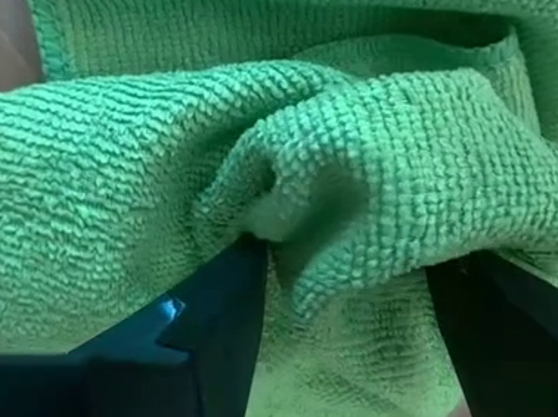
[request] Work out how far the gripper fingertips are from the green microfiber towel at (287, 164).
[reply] 3.8 cm
